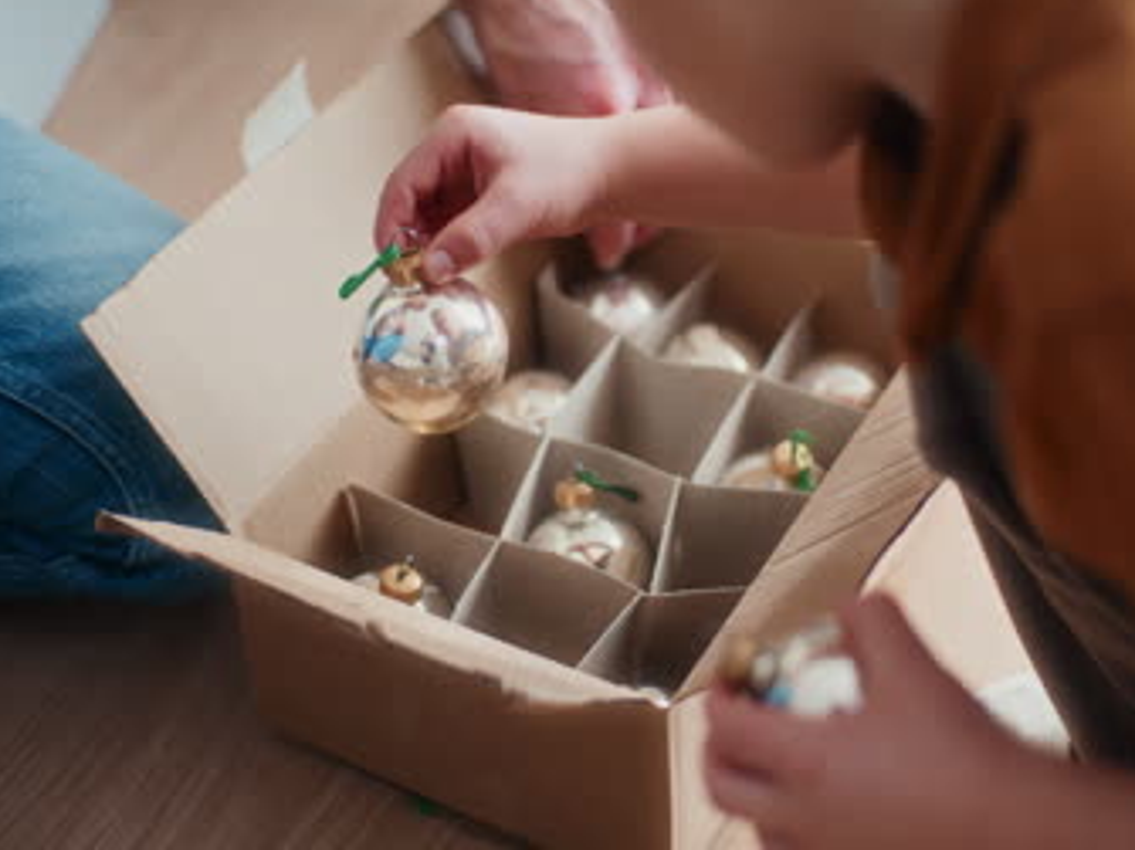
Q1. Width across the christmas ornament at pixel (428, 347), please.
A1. 0.064 m

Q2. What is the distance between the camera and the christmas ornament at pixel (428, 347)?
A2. 0.964 m

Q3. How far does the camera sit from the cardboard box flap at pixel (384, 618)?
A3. 0.884 m

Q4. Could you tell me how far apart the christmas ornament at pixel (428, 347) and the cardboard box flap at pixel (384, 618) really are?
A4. 0.132 m

